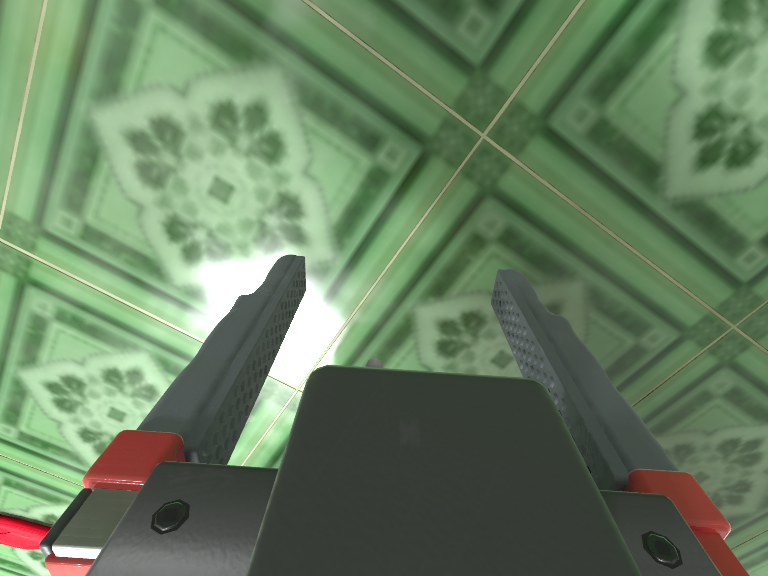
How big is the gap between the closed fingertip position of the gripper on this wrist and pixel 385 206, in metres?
0.164

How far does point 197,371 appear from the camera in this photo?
0.095 m

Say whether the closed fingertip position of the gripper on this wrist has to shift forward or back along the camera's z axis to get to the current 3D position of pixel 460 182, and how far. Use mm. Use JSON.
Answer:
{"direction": "forward", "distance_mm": 140}

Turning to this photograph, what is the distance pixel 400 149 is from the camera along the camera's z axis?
29.9cm

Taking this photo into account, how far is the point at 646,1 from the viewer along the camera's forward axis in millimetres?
253

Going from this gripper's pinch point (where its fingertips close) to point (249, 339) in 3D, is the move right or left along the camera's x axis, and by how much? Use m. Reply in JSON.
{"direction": "left", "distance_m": 0.044}

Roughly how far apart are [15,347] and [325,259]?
1.113ft

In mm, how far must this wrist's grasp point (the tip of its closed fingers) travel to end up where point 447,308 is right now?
201

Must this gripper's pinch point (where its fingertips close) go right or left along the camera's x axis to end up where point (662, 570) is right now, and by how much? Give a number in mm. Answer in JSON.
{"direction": "right", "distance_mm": 30}

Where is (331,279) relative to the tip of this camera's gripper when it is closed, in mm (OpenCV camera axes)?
(-54, -4, 183)

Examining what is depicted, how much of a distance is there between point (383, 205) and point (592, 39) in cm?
18.2

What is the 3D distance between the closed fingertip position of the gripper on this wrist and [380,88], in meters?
0.180

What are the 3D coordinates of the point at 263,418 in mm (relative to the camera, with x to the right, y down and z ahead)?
(-133, 145, 431)

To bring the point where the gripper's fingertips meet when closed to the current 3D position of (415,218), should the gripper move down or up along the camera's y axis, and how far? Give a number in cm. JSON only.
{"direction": "up", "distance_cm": 5.4}

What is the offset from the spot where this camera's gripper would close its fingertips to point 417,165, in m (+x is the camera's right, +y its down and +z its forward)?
(0.019, -0.092, 0.135)

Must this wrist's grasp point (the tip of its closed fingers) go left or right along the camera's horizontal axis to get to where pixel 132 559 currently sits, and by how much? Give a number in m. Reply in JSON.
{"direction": "left", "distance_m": 0.038}

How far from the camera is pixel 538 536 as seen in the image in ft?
0.105

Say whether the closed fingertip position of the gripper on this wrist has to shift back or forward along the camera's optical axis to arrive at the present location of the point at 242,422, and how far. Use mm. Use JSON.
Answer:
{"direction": "back", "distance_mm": 68}

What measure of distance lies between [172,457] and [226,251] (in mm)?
294

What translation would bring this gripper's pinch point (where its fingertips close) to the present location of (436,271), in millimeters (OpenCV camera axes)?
(40, -11, 176)
